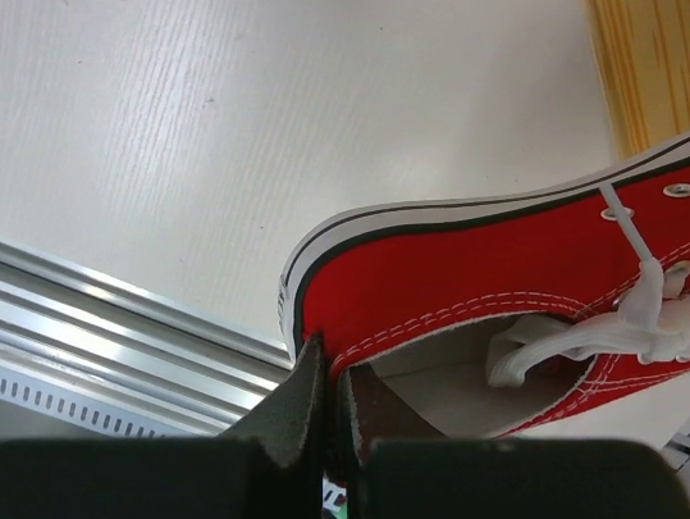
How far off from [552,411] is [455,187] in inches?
9.28

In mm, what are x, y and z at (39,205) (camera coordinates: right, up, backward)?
(-239, 42, -386)

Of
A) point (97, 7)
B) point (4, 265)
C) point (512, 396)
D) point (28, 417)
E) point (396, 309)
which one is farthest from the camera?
point (28, 417)

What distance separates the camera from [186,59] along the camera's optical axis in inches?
13.43

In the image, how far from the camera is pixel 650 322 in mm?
141

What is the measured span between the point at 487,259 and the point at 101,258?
355 mm

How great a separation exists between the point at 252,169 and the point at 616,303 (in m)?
0.281

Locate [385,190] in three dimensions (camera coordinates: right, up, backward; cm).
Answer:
(3.0, 5.1, -37.5)

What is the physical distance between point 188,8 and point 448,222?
270 mm

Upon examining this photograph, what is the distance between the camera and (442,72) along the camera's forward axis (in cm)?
34.0

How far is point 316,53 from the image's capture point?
33.8cm

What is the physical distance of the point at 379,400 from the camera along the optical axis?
0.090 m

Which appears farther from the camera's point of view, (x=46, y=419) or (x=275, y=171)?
(x=46, y=419)

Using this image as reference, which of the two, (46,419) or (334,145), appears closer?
(334,145)

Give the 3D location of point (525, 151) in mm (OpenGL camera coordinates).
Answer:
(129, 77, -360)

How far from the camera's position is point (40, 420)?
1.558ft

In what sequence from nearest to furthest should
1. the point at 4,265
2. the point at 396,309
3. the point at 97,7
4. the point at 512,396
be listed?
1. the point at 396,309
2. the point at 512,396
3. the point at 97,7
4. the point at 4,265

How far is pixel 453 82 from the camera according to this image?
0.343 meters

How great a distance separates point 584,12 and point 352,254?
0.282 meters

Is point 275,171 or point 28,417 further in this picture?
point 28,417

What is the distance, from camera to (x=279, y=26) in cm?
33.1

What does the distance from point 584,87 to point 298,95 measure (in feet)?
0.640

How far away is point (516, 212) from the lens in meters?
0.154
